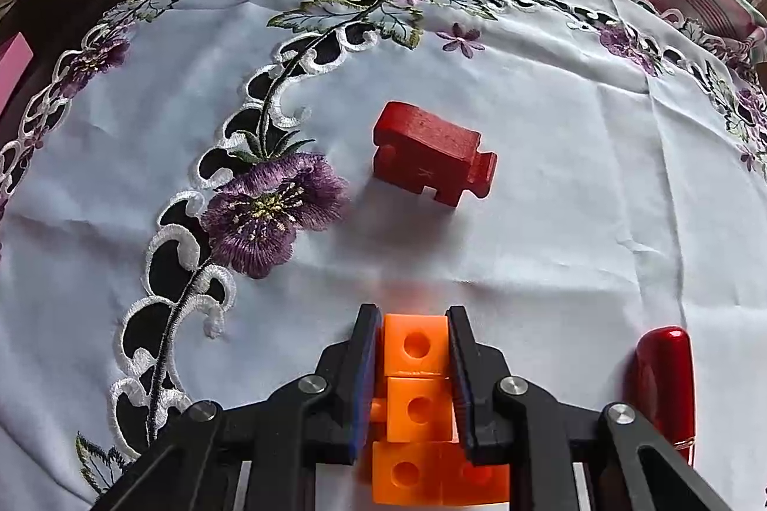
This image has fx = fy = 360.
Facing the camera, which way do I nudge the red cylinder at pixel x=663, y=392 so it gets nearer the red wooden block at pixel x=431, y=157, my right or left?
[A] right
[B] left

[A] right

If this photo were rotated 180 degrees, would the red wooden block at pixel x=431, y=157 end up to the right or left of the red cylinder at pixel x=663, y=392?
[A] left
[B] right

[B] right

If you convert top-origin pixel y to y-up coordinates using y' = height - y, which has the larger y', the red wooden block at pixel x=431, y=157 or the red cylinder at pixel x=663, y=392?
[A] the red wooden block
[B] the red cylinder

[A] the red wooden block

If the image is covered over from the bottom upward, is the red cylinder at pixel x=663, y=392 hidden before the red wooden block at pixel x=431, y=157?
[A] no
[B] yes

[B] yes

